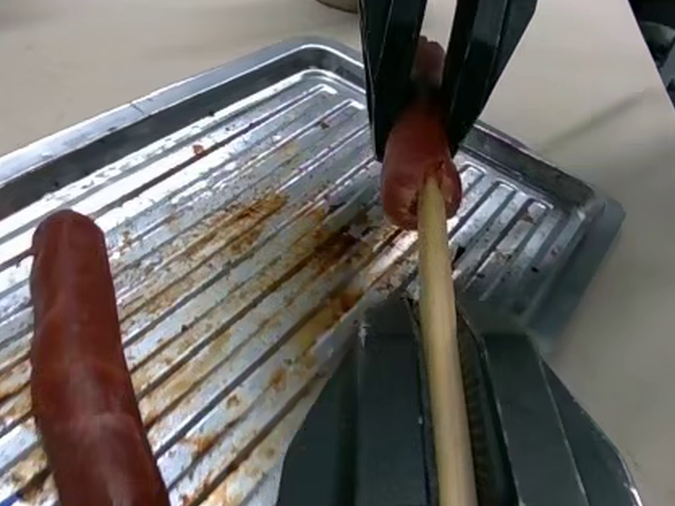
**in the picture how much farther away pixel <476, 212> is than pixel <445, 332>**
roughly 123 millimeters

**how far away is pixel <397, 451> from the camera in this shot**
roughly 62 millimeters

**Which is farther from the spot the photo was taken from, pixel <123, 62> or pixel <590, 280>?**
pixel <123, 62>

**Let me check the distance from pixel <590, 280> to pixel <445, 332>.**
roughly 111 millimeters

